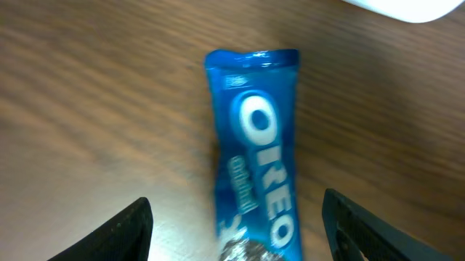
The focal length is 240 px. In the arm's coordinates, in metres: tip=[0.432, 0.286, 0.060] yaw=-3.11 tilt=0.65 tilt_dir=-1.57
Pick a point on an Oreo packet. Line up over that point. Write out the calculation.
Oreo packet: at (252, 77)
Where the gripper would land: (228, 202)
Offset right in the image ~ 0.014 m
Offset up in the image ~ 0.079 m
Image right, in the arm's axes = (cos(yaw), sin(yaw)) = (cos(-3.11), sin(-3.11)) = (-1.000, -0.032)
Image up, in the arm's axes = (-sin(yaw), cos(yaw)) = (0.032, -1.000)
Move = offset right * image right + offset up * image up = 0.014 * (-1.000, -0.032) + 0.079 * (0.032, -1.000) = (-0.011, -0.079) m
Goal = tip + move = (0.432, 0.286) + (-0.011, -0.079) = (0.421, 0.207) m
Length of the move = sqrt((-0.011)**2 + (-0.079)**2) = 0.080 m
Lined up to begin with (within 0.02 m)? 0.080 >= 0.02, so no
